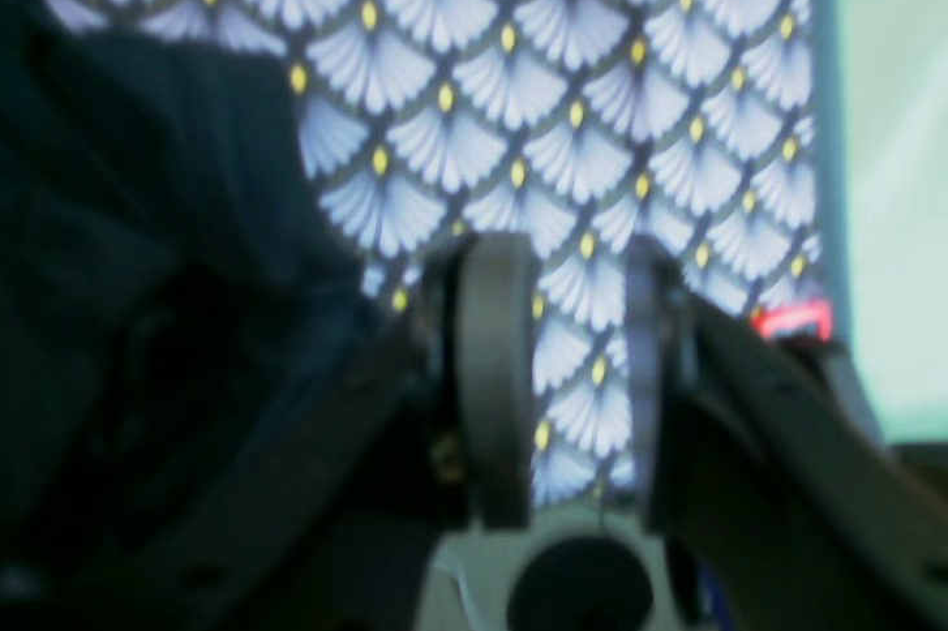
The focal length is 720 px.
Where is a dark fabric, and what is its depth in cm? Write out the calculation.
Position in the image: (35, 244)
Edge pixels: (55, 22), (55, 514)
Apparent size = 514 - 22 = 492 px
Actual size ≈ 10.4 cm
Distance from the camera = focal length × actual size / apparent size = 720 × 10.4 / 492 = 15.2 cm
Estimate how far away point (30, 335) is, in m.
0.15
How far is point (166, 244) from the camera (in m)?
0.15
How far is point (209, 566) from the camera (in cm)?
5.9
